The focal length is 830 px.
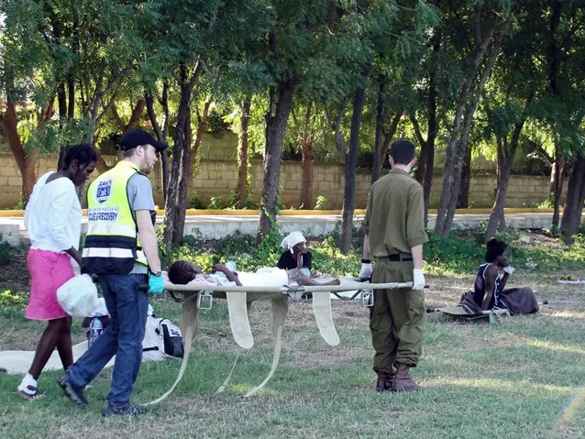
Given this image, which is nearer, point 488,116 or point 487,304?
point 487,304

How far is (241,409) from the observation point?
5899mm

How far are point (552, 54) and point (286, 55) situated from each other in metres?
7.53

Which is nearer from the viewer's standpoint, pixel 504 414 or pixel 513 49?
pixel 504 414

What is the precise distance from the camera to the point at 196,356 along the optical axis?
7.87 meters

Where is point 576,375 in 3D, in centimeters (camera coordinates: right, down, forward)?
(240, 132, 703)

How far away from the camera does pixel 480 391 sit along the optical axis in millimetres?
6417

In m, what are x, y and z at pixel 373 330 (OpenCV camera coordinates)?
(0.66, 0.91, 6.78)

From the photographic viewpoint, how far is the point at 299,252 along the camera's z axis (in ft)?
34.5

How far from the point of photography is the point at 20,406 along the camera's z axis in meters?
5.69

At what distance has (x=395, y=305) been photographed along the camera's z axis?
662cm

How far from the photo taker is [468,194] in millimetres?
31262

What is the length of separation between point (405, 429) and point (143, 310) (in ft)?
6.36

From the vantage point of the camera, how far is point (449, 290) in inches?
506

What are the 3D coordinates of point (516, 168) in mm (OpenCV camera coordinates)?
(9833, -2252, 36530)

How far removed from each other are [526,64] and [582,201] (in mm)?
4887

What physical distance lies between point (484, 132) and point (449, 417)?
12416 millimetres

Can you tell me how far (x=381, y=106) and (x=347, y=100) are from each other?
26.7 inches

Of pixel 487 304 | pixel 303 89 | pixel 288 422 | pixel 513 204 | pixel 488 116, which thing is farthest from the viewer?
pixel 513 204

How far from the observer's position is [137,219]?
555cm

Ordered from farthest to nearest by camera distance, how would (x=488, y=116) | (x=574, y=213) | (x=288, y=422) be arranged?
1. (x=574, y=213)
2. (x=488, y=116)
3. (x=288, y=422)

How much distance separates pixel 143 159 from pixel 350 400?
234 cm

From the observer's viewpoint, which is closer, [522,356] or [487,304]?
[522,356]
